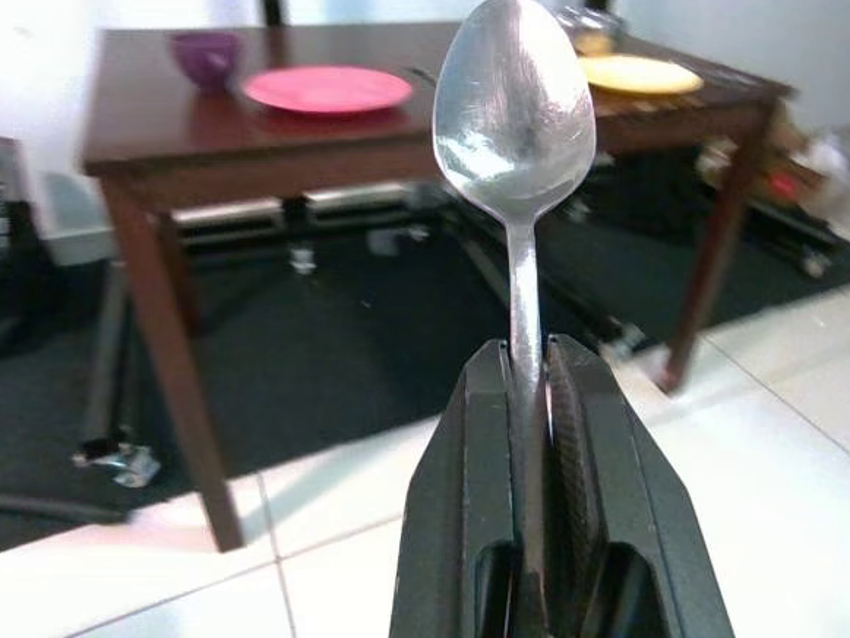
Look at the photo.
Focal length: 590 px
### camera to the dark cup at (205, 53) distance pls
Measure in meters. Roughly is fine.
0.72

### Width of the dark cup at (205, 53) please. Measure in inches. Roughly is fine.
3

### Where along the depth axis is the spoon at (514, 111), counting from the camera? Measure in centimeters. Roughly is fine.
13

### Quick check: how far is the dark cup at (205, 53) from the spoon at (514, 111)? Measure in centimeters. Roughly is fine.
72

